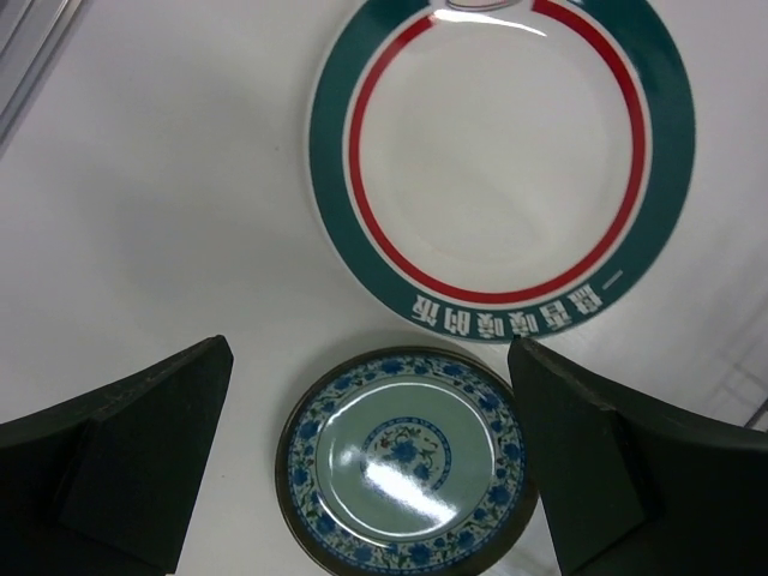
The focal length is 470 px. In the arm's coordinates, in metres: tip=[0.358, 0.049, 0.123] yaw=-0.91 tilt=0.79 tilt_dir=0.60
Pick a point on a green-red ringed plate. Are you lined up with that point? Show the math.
Green-red ringed plate: at (498, 156)
Spot straight below the gripper: (362, 305)
Gap right in the image ≈ 0.075 m
Gap up in the image ≈ 0.081 m
Image right, in the arm's axes = (cos(yaw), sin(yaw)) = (cos(-0.91), sin(-0.91)) = (0.614, -0.790)
Image up, in the arm's axes = (-sin(yaw), cos(yaw)) = (0.790, 0.614)
Move = gap right · image right + gap up · image up = 0.075 · (0.614, -0.790) + 0.081 · (0.790, 0.614) = (0.110, -0.010) m
Goal = tip + move = (0.358, 0.049) + (0.110, -0.010) = (0.468, 0.039) m
Length of the move = √(0.110² + (-0.010)²) = 0.110 m
Lined up (within 0.02 m)? 0.110 ≥ 0.02, so no
